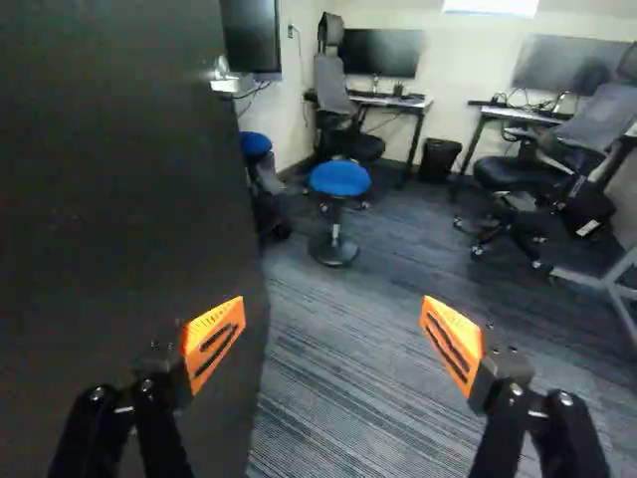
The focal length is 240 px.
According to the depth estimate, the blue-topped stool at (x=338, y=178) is 4.0 feet from the camera.
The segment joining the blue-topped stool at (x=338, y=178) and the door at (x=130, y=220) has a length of 3.4 feet.
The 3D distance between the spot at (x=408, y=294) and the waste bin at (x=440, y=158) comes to 5.9 feet.
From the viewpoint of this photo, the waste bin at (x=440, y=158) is 8.1 feet away.
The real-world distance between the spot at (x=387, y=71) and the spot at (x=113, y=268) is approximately 9.2 feet.
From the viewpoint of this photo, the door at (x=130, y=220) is 1.0 feet away.
